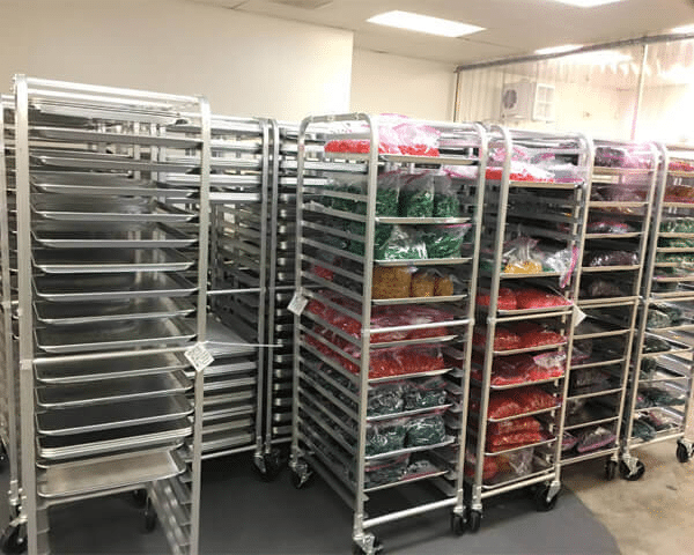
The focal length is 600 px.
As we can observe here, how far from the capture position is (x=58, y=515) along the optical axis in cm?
274

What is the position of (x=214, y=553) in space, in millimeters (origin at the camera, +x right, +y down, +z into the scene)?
(-556, 1157, 2523)

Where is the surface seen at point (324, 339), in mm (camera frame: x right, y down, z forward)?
(-102, 280, 2721)

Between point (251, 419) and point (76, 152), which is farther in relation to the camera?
point (251, 419)

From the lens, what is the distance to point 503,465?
2924mm

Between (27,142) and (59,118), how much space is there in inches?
23.9

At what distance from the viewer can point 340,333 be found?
8.34 ft

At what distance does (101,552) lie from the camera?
2.50m

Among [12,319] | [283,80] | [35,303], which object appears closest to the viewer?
[35,303]

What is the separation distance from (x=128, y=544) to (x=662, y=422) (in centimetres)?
290

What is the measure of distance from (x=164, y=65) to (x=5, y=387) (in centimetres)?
254

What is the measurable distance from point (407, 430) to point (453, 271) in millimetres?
730

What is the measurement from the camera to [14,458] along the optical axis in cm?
263

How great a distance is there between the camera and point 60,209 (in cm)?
202

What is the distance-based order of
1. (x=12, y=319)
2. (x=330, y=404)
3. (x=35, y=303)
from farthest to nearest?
(x=330, y=404) → (x=12, y=319) → (x=35, y=303)

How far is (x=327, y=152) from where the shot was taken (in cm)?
262

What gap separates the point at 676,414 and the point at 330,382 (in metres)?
2.20

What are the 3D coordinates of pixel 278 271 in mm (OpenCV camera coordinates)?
(-349, -32, 3051)

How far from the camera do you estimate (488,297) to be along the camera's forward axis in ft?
8.67

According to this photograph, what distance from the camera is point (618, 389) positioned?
311 cm

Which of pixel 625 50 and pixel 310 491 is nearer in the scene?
pixel 310 491

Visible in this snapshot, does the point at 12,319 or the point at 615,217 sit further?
the point at 615,217

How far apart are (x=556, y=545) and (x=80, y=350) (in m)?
2.18
